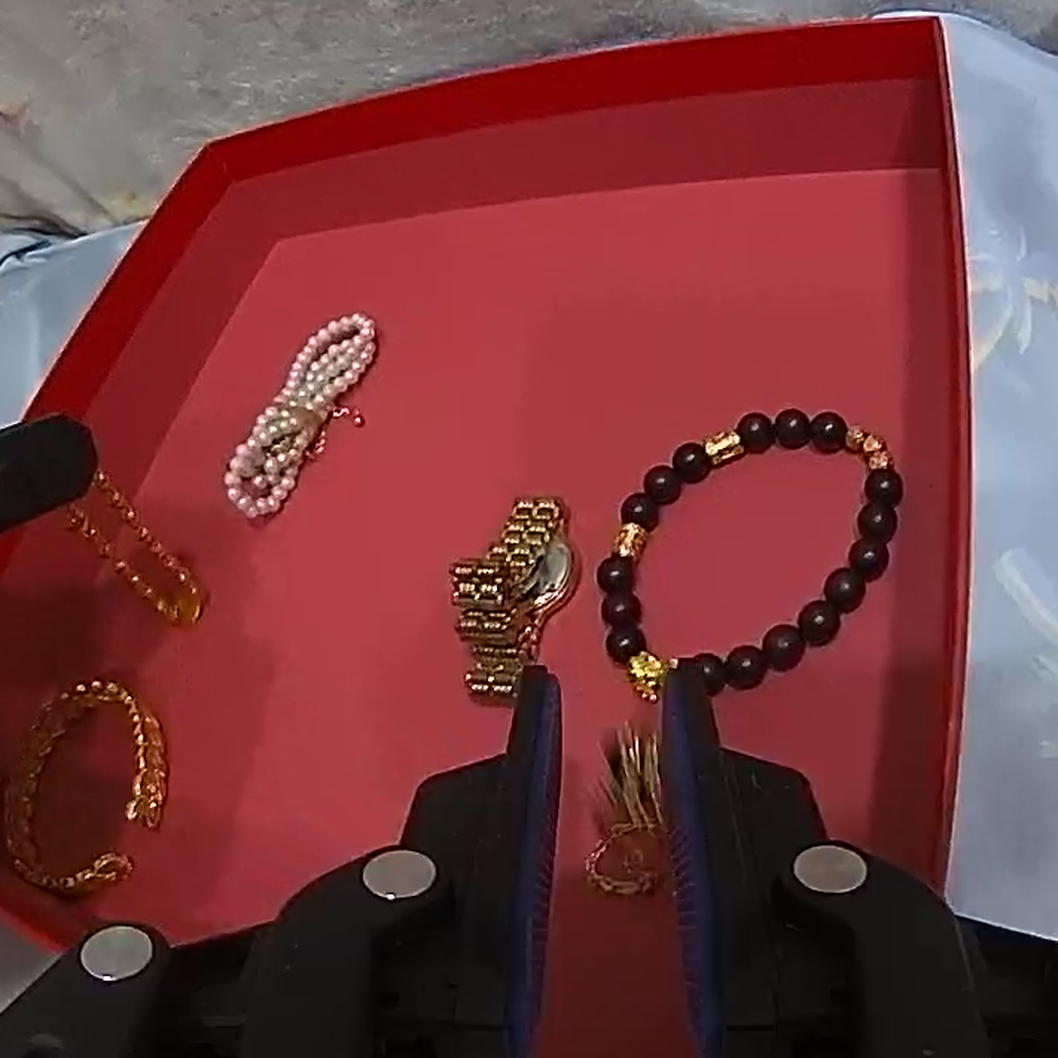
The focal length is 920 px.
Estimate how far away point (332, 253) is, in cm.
30.0
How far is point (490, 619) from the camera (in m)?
0.190
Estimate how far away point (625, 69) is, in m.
0.232
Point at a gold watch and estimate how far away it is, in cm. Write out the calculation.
Location: (515, 594)
Edge pixels: (469, 663), (555, 498)
Size in the image = √((555 − 469)² + (663 − 498)²) = 186 px
Real size ≈ 4.1 cm
Depth = focal length × real size ÷ size in the image = 920 × 4.1 ÷ 186 = 20.3 cm
